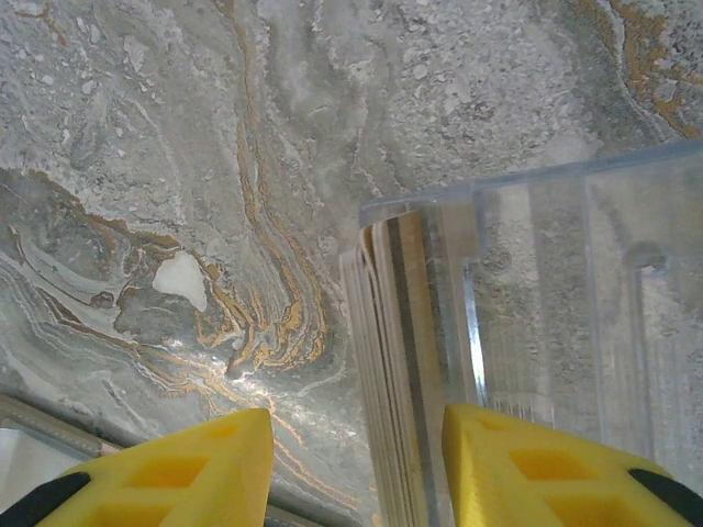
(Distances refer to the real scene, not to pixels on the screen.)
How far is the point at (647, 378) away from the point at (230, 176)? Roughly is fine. around 141 mm
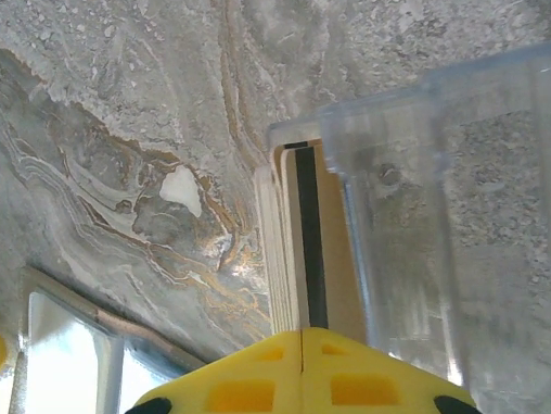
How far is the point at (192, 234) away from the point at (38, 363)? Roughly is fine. around 132 mm
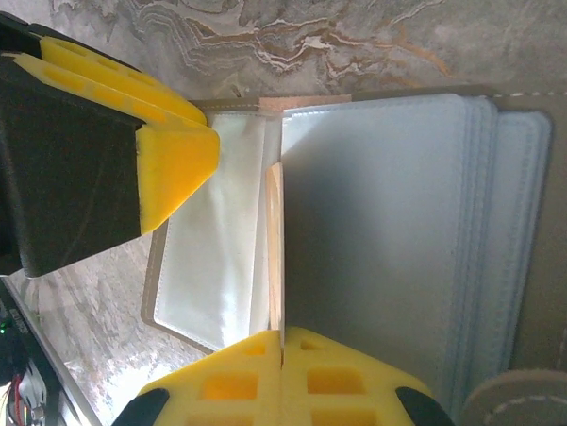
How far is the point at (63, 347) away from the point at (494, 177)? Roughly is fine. around 335 mm
